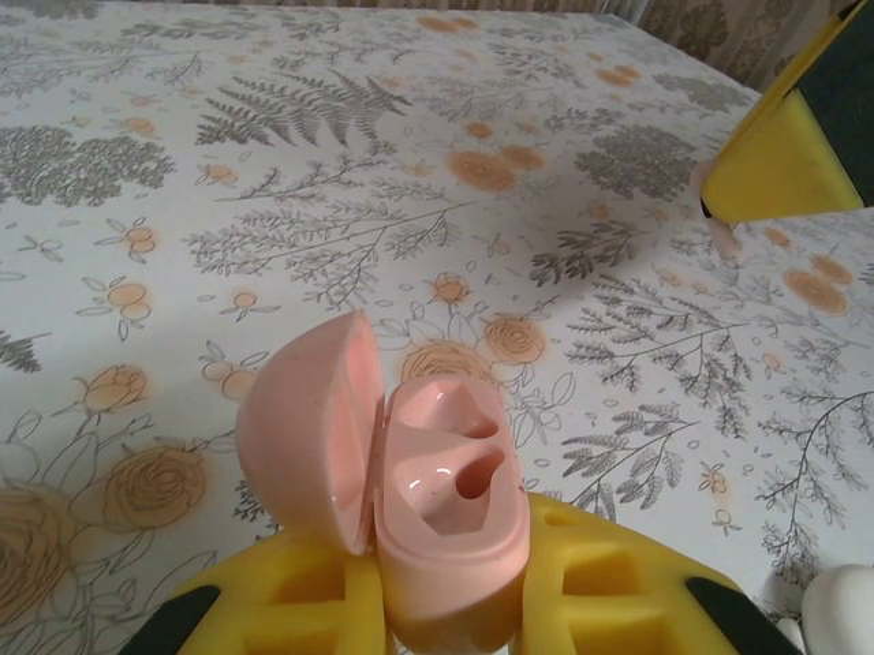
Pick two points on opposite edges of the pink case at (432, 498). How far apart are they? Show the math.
Actual size ≈ 4.5 cm
Edge pixels: (279, 352), (521, 583)
Size in the image = √((521 - 279)² + (583 - 352)²) = 335 px
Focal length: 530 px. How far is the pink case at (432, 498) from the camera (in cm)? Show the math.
Depth = focal length · actual size / size in the image = 530 · 4.5 / 335 = 7.1 cm
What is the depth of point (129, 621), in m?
0.133
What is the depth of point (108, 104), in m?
0.290
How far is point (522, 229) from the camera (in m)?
0.298
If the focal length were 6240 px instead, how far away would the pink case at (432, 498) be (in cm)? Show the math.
Depth = focal length · actual size / size in the image = 6240 · 4.5 / 335 = 83.8 cm
